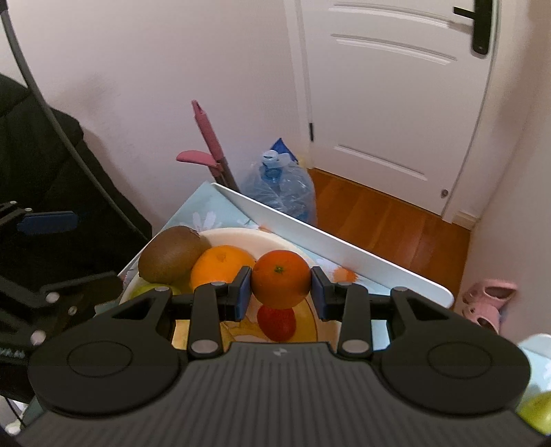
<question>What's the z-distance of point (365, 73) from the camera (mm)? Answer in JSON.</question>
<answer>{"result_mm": 880}</answer>
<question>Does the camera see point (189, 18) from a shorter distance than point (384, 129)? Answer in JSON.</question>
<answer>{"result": true}</answer>
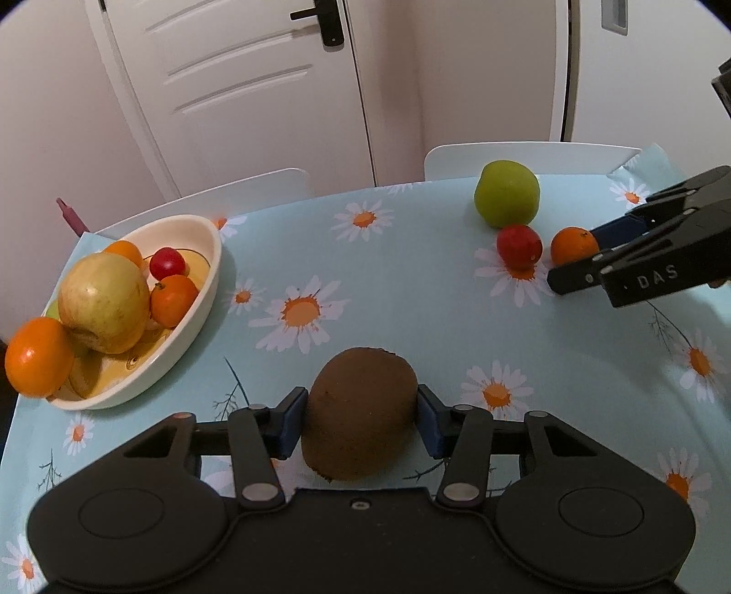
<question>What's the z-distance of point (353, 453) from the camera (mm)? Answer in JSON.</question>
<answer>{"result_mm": 123}</answer>
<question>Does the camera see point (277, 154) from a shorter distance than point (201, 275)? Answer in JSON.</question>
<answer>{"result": false}</answer>
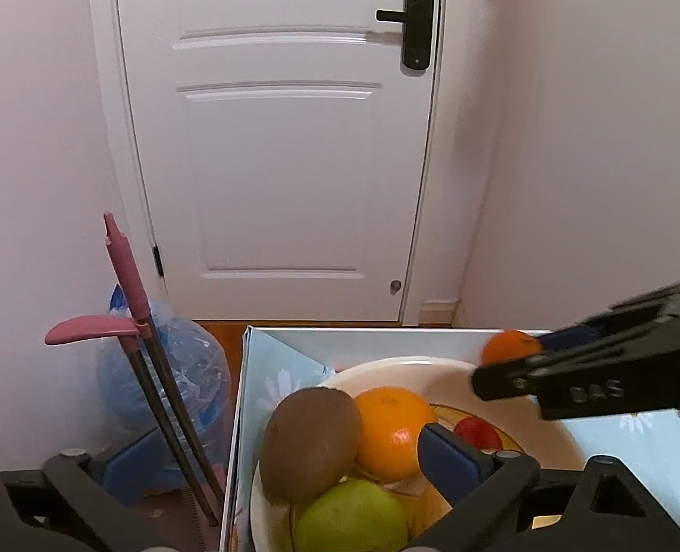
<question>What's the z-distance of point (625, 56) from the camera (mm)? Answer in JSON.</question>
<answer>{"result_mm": 553}</answer>
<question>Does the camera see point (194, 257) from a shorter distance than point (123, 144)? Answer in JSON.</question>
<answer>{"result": false}</answer>
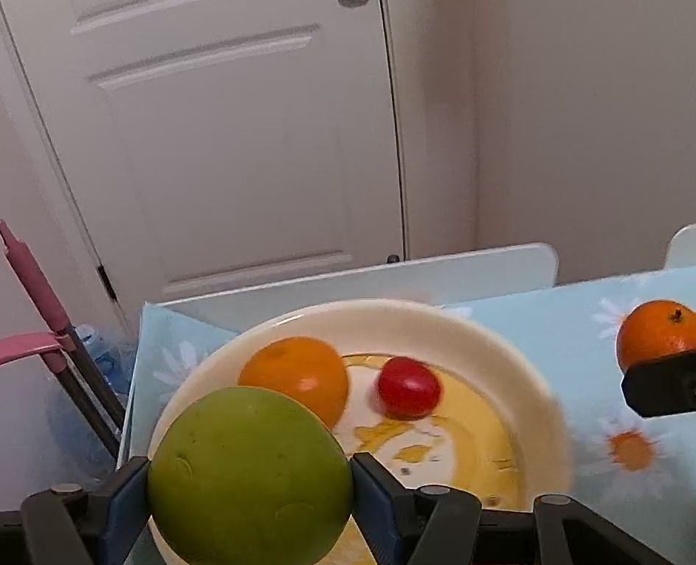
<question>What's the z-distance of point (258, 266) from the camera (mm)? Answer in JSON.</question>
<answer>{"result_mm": 1368}</answer>
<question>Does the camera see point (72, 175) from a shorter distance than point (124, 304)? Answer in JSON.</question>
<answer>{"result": true}</answer>
